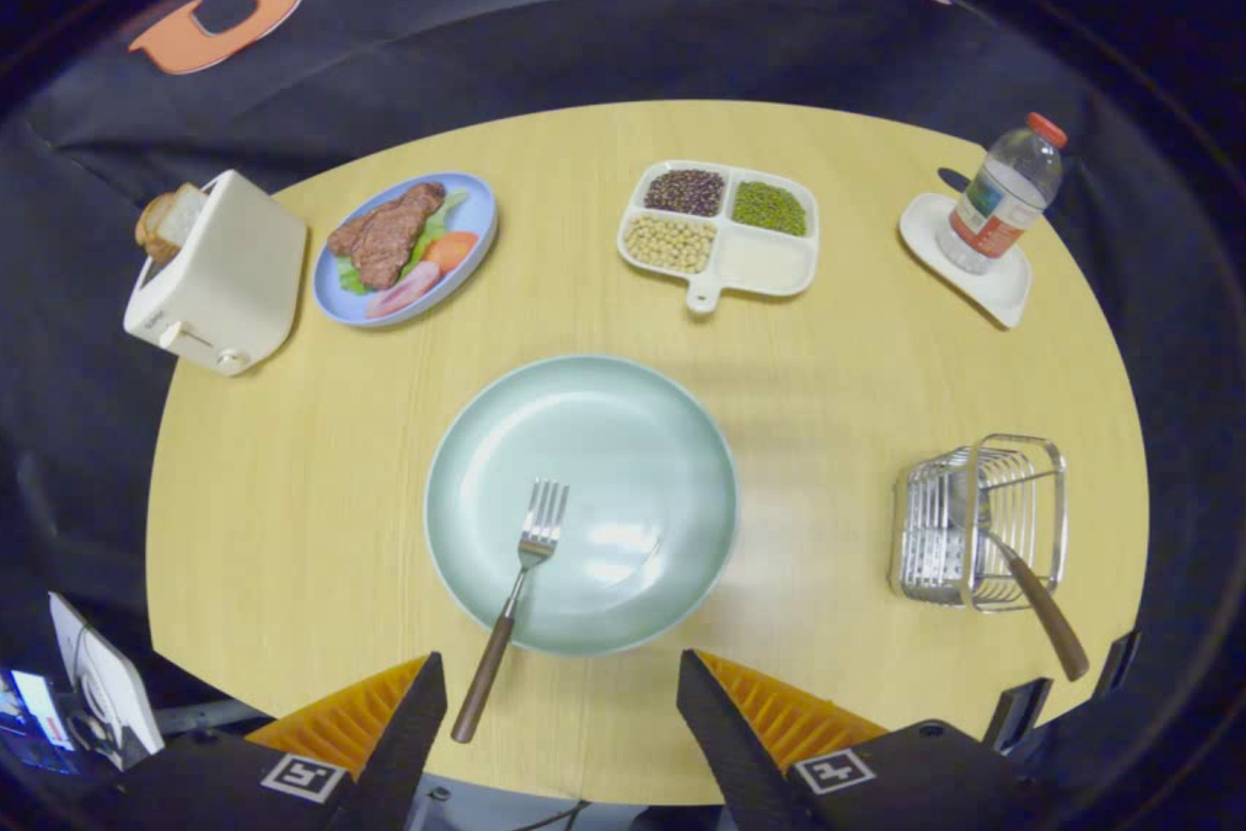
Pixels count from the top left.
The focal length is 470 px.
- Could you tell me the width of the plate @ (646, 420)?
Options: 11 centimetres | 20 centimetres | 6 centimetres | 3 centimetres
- 20 centimetres
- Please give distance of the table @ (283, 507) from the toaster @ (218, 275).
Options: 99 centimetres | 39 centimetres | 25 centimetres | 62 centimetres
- 25 centimetres
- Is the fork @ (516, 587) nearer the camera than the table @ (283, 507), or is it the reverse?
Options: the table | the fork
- the fork
